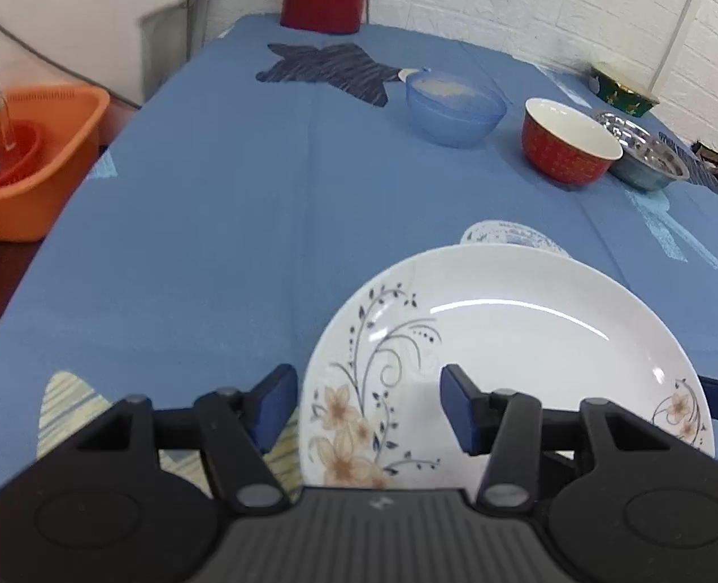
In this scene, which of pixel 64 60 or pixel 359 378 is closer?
pixel 359 378

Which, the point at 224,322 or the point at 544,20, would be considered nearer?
the point at 224,322

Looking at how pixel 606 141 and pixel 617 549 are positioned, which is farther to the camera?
pixel 606 141

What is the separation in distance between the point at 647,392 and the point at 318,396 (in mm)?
150

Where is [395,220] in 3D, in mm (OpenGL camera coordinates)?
(25, 49, -286)

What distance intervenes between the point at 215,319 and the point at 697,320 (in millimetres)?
367

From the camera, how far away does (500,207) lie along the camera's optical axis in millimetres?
319

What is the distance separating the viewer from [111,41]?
45.1cm

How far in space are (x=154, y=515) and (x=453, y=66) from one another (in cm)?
64.6

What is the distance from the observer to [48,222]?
1.379 ft

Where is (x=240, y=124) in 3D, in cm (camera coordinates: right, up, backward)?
(-10.6, 14.4, -33.9)

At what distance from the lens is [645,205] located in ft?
1.251

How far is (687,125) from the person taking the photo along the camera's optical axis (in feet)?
2.526

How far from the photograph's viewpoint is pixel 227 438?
0.080 metres

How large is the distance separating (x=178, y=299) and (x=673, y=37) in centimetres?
104.2

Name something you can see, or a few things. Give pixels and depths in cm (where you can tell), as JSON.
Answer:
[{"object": "steel bowl", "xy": [645, 153]}, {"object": "blue tablecloth", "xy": [201, 233], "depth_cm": 24.9}, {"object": "blue translucent bowl", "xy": [454, 107]}, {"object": "orange basin", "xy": [33, 211], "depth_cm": 39.1}, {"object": "green bowl", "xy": [623, 90], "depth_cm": 59.0}, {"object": "red bowl", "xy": [569, 144]}]

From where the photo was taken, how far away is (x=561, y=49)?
679 mm

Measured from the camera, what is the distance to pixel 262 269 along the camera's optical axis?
0.238m
